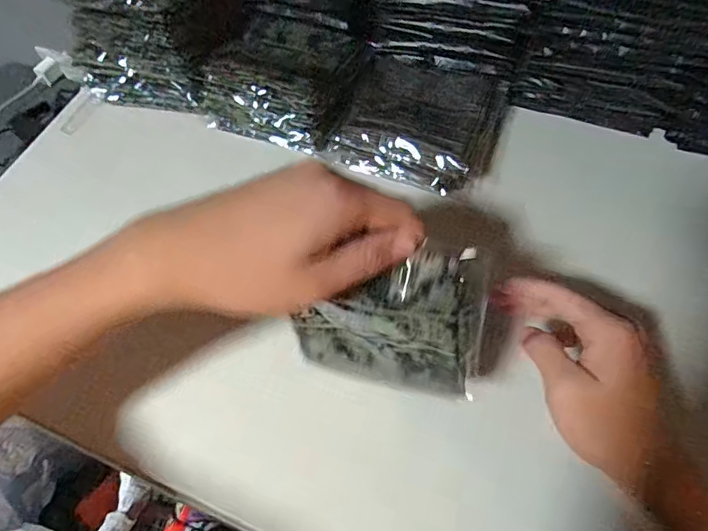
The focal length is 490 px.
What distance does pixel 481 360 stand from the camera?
15.77 inches

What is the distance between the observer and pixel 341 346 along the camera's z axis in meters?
0.337

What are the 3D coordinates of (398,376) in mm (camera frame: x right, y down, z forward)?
(30, 74, 323)

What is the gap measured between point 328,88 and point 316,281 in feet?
0.974

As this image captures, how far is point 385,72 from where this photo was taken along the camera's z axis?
506 millimetres

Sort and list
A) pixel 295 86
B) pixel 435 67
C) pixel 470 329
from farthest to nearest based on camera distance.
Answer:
pixel 435 67
pixel 295 86
pixel 470 329

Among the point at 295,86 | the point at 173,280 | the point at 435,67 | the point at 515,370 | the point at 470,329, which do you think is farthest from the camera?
the point at 435,67

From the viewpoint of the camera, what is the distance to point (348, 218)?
24.1 cm

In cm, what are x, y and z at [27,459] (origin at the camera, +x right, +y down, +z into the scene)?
(-56.5, 33.5, 82.8)

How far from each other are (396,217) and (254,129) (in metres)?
0.295

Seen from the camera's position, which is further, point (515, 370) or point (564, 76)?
point (564, 76)

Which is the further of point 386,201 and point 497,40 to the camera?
point 497,40

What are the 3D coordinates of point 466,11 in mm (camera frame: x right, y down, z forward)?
(106, -240, 461)

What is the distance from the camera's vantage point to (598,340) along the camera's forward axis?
0.304 m

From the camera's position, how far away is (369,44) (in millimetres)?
507

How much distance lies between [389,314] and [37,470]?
3.068 feet

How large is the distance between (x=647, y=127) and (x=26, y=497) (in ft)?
3.704

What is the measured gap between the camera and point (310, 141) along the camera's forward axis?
46.6 centimetres

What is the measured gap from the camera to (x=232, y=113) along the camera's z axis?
1.601 ft

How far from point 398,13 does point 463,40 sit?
0.071 meters

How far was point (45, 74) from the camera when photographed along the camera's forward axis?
3.520ft

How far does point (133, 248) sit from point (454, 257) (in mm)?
167

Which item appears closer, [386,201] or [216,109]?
[386,201]
